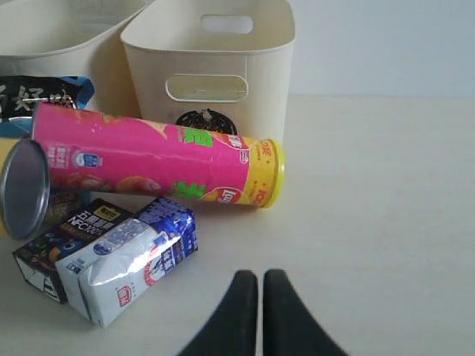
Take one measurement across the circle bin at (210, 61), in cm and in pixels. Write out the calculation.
Real span ≈ 15.9 cm
Opposite edges: (127, 54), (290, 71)
Apparent span = √((290 − 127)² + (71 − 54)²) = 164 px
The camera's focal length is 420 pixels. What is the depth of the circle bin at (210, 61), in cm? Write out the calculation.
Distance = focal length × real span ÷ apparent span = 420 × 15.9 ÷ 164 = 40.7 cm
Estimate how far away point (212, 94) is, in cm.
43.3
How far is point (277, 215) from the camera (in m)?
0.42
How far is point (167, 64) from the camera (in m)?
0.39
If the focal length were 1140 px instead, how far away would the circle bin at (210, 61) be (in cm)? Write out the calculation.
Distance = focal length × real span ÷ apparent span = 1140 × 15.9 ÷ 164 = 110.5 cm
